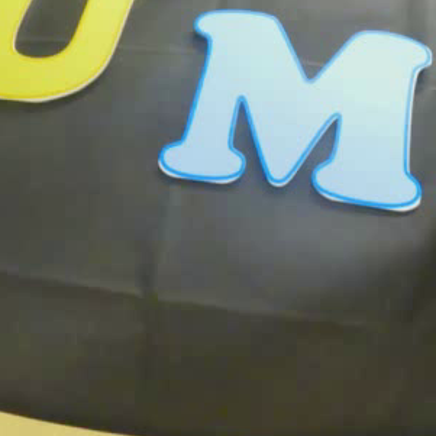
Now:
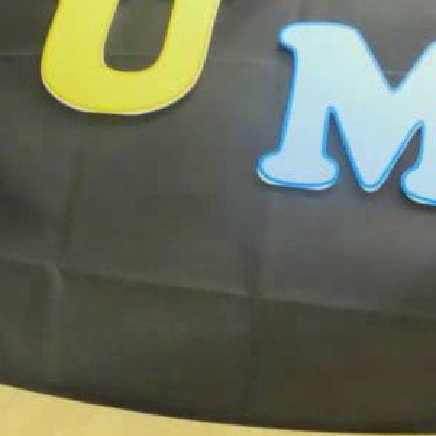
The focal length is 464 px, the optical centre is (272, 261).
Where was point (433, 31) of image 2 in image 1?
[359, 22]
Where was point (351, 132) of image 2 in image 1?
[261, 123]
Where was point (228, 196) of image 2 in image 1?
[128, 188]
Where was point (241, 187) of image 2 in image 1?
[143, 179]
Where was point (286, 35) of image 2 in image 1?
[202, 23]
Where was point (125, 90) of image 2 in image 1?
[31, 76]
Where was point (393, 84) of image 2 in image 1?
[310, 75]
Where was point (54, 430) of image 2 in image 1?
out of view
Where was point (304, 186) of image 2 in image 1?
[208, 179]
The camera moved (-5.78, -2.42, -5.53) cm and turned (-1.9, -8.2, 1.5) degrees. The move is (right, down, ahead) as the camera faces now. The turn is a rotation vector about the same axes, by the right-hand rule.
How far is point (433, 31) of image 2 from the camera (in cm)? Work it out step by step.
Match in image 1: (359, 22)
Lens distortion: too large to triangulate
Estimated depth ≈ 74.7 cm
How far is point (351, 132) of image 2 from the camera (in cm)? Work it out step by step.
Match in image 1: (261, 123)
Lens distortion: too large to triangulate
Estimated depth ≈ 75.7 cm
